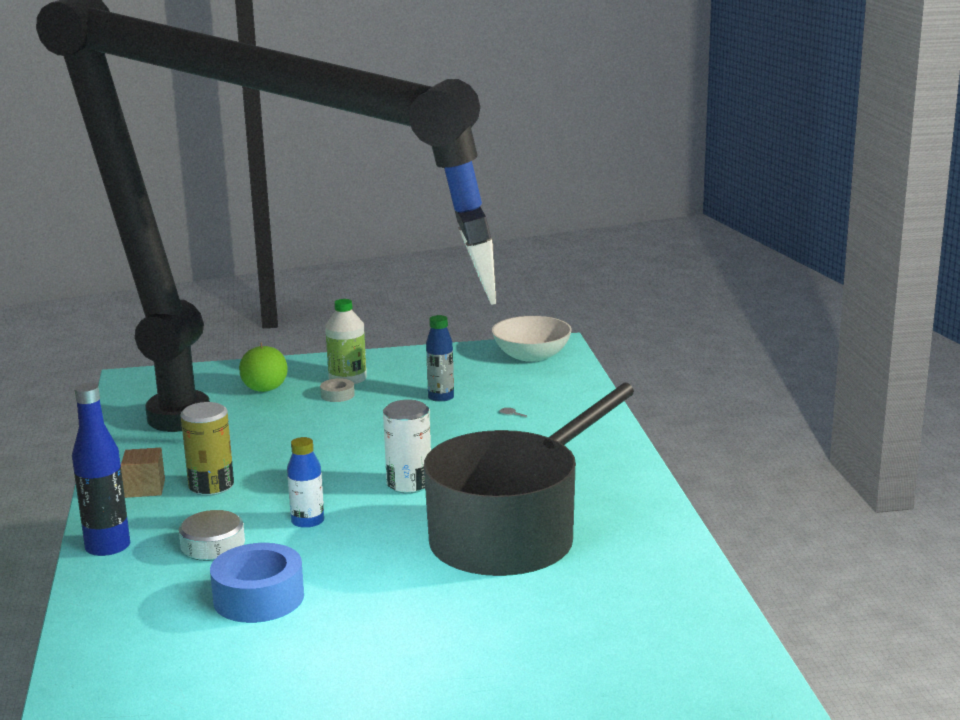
Looking through the camera, the can seen at (406, 444) is about 2.00 meters away.
The distance between the lens and the bottle seen at (439, 360) is 2.31 meters.
The direct distance between the bottle seen at (439, 360) and the can seen at (406, 444) works out to 0.33 meters.
The spot at pixel (367, 459) is at a depth of 2.14 meters.
The nearer to the camera, of the spot at pixel (88, 58) and the spot at pixel (909, 259), is the spot at pixel (88, 58).
Straight-line distance, the spot at pixel (88, 58) to the spot at pixel (909, 259): 1.88 meters.
Measured point to point, the spot at pixel (552, 320) and the spot at pixel (367, 459) are 0.56 meters apart.
The camera sees the spot at pixel (220, 1) at a depth of 4.81 meters.
